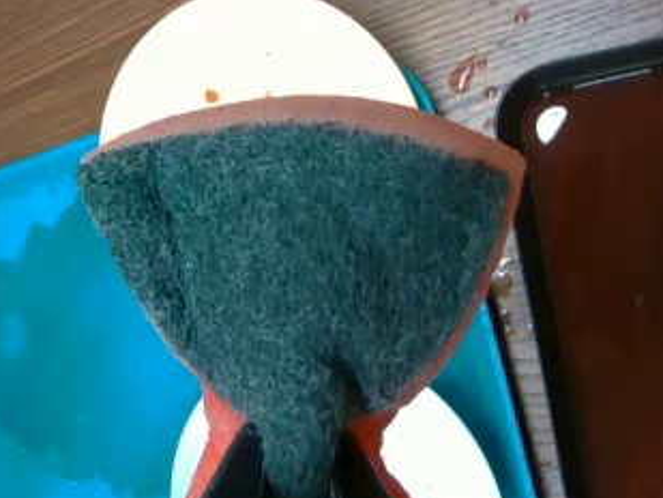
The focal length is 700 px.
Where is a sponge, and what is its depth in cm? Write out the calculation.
Pixel: (303, 213)
Endpoints: (152, 125), (440, 366)
Size in pixels = sqrt((440 - 152)**2 + (366 - 125)**2) = 376 px
Actual size ~ 4.8 cm
Distance from the camera = focal length * actual size / size in pixels = 700 * 4.8 / 376 = 8.9 cm
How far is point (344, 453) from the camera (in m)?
0.082
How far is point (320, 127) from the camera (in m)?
0.083
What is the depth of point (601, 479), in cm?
33.4
